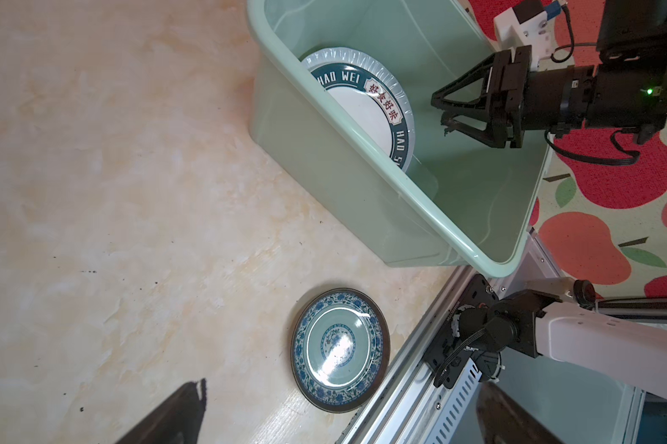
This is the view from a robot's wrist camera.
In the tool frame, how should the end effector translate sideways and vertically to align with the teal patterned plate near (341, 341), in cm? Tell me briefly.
Go 0.2 centimetres right and 22.3 centimetres down.
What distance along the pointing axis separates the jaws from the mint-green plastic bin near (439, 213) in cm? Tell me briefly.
19.0 centimetres forward.
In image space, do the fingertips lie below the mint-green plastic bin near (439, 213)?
Yes.
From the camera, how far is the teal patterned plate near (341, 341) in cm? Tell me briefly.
About 40.5 centimetres.
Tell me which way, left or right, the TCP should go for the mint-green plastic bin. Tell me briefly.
Right, judging by the image.
